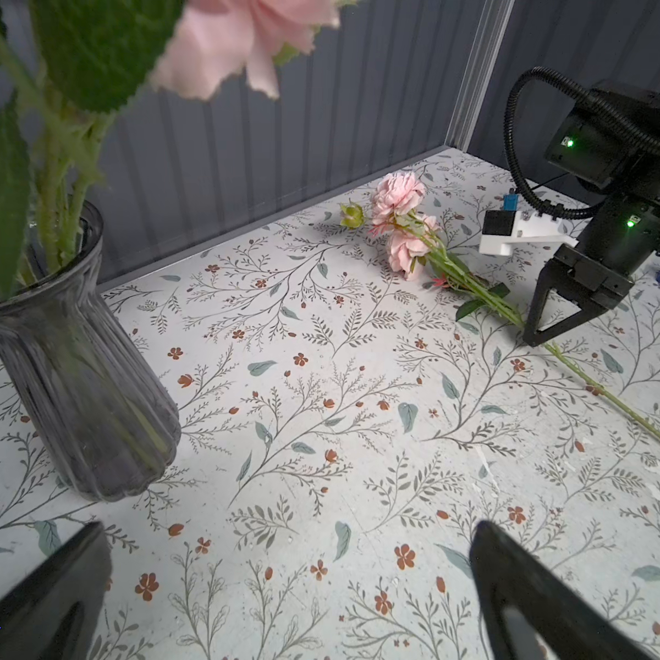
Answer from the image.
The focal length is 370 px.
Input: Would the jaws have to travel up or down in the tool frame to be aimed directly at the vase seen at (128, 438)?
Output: down
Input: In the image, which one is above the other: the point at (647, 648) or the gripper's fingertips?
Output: The gripper's fingertips
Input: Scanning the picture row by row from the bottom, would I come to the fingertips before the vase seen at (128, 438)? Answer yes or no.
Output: Yes
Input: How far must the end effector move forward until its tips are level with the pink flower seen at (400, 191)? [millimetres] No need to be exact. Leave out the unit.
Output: 426
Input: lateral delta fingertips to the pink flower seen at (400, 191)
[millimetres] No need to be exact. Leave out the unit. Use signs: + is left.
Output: -141
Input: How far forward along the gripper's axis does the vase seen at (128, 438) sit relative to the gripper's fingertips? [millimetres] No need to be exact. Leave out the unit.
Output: 136
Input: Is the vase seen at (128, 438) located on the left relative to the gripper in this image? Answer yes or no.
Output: Yes
